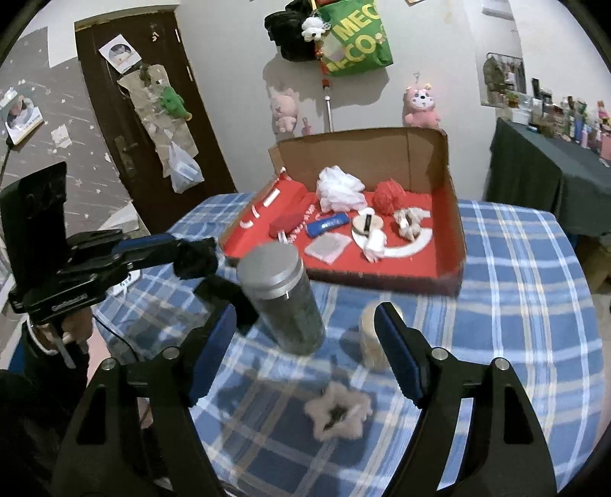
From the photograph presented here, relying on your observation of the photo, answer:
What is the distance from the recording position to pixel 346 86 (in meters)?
1.029

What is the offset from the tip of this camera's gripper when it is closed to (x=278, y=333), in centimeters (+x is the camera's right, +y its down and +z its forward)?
(-2.5, 5.2, 9.2)

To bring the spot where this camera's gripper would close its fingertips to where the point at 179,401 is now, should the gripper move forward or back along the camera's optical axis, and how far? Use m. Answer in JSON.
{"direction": "back", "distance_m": 0.079}

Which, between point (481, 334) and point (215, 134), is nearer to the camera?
point (481, 334)

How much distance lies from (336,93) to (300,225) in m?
1.015

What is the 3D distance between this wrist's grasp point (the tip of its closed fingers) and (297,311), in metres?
0.077

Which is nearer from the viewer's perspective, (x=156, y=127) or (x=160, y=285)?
(x=160, y=285)

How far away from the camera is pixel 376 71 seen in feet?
2.989

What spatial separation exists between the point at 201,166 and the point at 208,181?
0.126 meters

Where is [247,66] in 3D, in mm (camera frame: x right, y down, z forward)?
(-348, -1097, 1125)

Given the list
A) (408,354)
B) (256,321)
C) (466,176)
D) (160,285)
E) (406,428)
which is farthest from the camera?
(466,176)

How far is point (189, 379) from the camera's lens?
2.48 inches

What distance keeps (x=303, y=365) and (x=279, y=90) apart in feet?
4.646

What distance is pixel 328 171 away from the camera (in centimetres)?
42.4

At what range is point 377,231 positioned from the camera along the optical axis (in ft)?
1.107

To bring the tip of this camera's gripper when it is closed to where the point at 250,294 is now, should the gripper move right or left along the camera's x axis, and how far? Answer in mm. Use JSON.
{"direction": "left", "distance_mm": 45}

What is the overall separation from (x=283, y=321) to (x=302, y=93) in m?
1.323

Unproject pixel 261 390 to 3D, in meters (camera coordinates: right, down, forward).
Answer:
(-0.047, 0.162, 0.223)

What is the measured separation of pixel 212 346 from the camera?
0.271 feet

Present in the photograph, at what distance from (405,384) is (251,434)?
20.6cm

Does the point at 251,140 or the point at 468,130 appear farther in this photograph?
the point at 251,140

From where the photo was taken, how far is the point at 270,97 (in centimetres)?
123.4

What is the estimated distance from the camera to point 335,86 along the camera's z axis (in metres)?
1.054

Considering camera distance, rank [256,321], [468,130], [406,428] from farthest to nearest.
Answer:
[468,130]
[256,321]
[406,428]

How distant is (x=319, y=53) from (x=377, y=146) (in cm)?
79.3

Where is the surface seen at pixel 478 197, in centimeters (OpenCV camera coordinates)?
(103.1, -27.1, 108.9)

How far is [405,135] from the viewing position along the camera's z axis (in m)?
0.376
